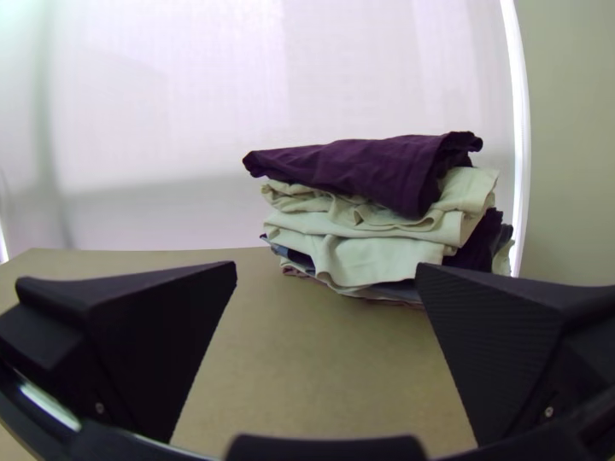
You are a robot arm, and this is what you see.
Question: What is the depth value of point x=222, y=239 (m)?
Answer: About 0.687 m

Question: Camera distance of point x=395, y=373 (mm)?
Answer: About 235 mm

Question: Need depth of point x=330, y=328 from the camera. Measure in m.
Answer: About 0.315 m

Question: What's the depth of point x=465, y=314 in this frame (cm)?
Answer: About 7.2 cm

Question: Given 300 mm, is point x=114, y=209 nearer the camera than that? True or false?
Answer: False

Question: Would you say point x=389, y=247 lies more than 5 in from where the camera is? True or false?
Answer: True

